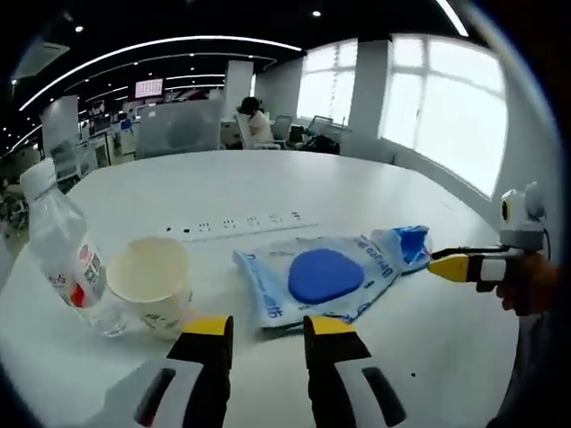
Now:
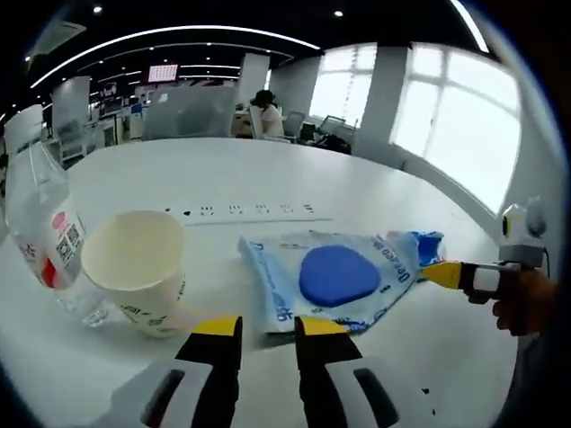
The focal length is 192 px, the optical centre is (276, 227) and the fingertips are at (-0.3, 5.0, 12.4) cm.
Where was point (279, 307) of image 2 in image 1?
[270, 307]
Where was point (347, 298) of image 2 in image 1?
[332, 295]
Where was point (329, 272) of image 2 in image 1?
[315, 274]
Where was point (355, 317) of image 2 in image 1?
[340, 312]
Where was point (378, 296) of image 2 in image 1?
[362, 291]
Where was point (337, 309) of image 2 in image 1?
[322, 305]
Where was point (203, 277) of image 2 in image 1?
[205, 286]
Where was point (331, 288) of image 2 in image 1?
[317, 287]
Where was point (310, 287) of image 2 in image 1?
[298, 288]
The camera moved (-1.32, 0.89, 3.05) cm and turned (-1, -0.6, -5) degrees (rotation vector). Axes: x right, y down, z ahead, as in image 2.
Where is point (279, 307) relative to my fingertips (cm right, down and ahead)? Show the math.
In image 1: (270, 307)
Lens distortion: too large to triangulate
Depth by eye ≈ 15.7 cm
Right of the camera ≈ 0.3 cm
Down from the camera ≈ 7.1 cm
Offset = (right, down, depth) - fingertips = (0.3, 7.1, 15.7) - (-0.3, 5.0, 12.4) = (0.6, 2.1, 3.3) cm
Between the fingers? no
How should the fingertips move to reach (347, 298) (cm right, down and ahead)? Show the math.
In image 1: (332, 295)
Lens distortion: too large to triangulate
Depth by eye ≈ 18.1 cm
Right of the camera ≈ 7.4 cm
Down from the camera ≈ 7.4 cm
Offset = (right, down, depth) - fingertips = (7.4, 7.4, 18.1) - (-0.3, 5.0, 12.4) = (7.7, 2.4, 5.7) cm
Between the fingers? no
